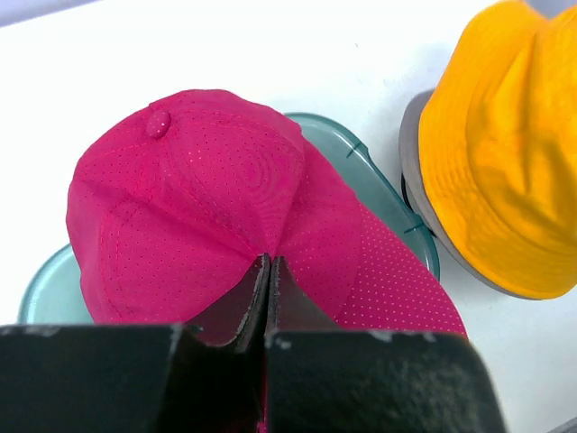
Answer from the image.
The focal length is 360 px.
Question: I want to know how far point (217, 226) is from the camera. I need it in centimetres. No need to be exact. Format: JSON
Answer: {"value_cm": 16}

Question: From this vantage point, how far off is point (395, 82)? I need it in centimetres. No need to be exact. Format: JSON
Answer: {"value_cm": 47}

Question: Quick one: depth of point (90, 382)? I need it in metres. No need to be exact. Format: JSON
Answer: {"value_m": 0.03}

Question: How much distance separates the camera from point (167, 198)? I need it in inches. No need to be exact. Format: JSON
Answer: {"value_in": 6}

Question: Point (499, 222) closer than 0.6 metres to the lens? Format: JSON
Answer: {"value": true}

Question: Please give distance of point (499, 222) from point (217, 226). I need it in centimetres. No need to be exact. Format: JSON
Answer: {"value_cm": 23}

